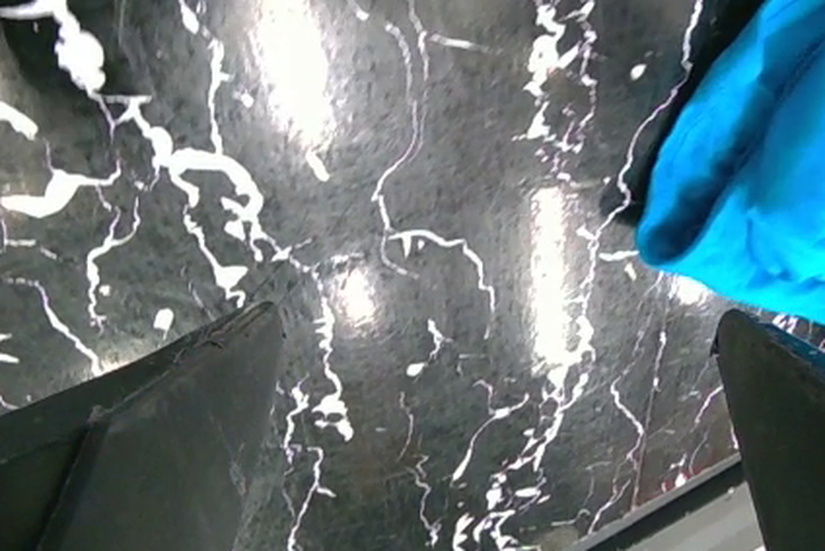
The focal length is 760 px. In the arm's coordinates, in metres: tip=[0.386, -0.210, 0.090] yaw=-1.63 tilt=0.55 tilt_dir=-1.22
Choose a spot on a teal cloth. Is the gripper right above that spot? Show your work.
Teal cloth: at (816, 195)
Spot straight below the gripper: (362, 139)
Gap right in the picture ≈ 0.142 m
Gap up in the picture ≈ -0.042 m
Picture right, in the arm's axes = (cos(yaw), sin(yaw)) = (cos(-1.63), sin(-1.63)) = (-0.059, -0.998)
Picture up, in the arm's axes = (-sin(yaw), cos(yaw)) = (0.998, -0.059)
Move = gap right × picture right + gap up × picture up = 0.142 × (-0.059, -0.998) + (-0.042) × (0.998, -0.059) = (-0.050, -0.139) m
Target = tip + move = (0.386, -0.210) + (-0.050, -0.139) = (0.336, -0.349) m
Distance to move = √((-0.050)² + (-0.139)²) = 0.148 m
Lined up (within 0.02 m)? 0.148 ≥ 0.02, so no
